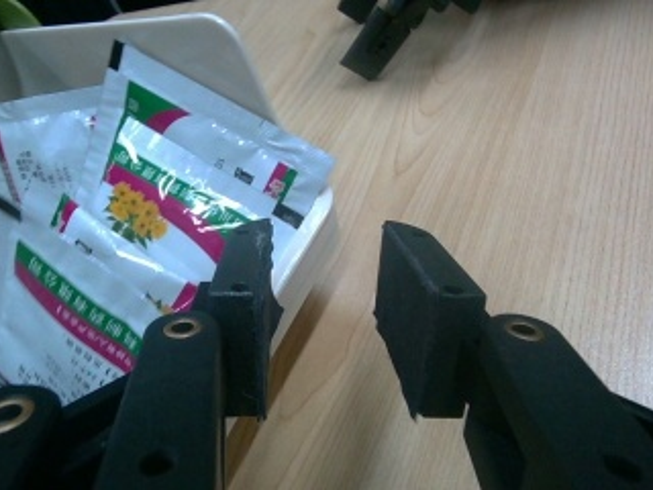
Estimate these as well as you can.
Judging from the image, how far is the white box at 203,41 from the spot at pixel 205,197?
(A) 4.8 cm
(B) 3.4 cm
A

What's the range from the camera to the spot at pixel 205,197?
(A) 21.8 cm
(B) 9.6 cm
(C) 14.5 cm
(D) 6.4 cm
C

Is the spot at pixel 303,354 farther from the camera than the white box at 203,41?
(A) Yes
(B) No
A

Range to the spot at pixel 243,221?
(A) 14.5 cm
(B) 52.8 cm
(C) 27.7 cm
A

